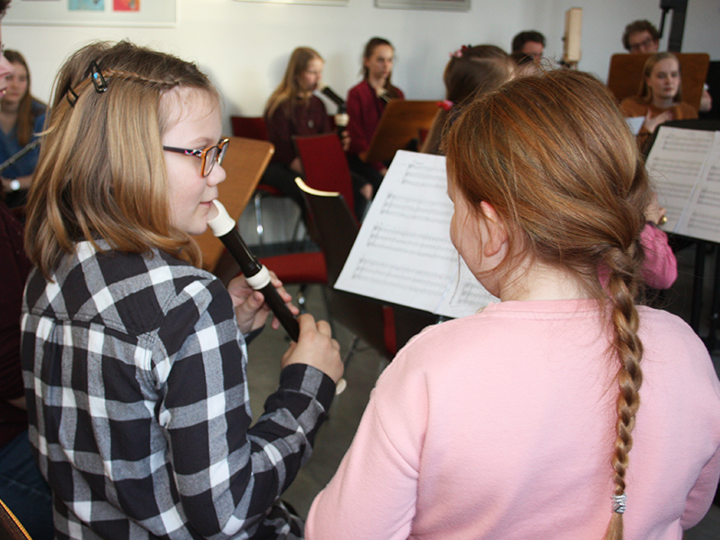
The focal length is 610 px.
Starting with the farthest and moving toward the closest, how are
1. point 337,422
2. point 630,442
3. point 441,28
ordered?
point 441,28 > point 337,422 > point 630,442

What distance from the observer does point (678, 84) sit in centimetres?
333

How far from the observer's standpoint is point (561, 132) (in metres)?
0.61

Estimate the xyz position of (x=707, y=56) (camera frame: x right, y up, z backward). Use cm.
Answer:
(192, 118, -344)

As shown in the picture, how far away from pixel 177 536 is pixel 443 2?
15.6 ft

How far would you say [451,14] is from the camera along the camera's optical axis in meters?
4.86

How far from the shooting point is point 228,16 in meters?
4.07

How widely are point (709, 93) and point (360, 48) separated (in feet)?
8.74

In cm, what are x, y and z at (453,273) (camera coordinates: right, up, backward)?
(19, -1, -123)

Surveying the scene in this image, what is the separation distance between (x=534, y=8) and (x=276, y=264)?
3.87m

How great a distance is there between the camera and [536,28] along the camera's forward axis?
517 centimetres

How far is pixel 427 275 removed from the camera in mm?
1241

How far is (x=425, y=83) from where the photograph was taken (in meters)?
4.88

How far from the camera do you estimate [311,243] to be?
4588 millimetres

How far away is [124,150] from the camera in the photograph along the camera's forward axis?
789 mm

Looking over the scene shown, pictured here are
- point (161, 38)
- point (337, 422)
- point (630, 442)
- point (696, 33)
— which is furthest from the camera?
point (696, 33)

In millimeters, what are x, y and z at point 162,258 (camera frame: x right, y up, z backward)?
(-260, 16, -796)

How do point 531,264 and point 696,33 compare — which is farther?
point 696,33

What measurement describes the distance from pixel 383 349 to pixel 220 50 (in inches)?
119

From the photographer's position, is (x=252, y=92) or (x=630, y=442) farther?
(x=252, y=92)

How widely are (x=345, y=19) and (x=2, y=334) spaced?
399 centimetres

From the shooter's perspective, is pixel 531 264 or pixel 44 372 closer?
pixel 531 264

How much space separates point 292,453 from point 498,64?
1.49 m
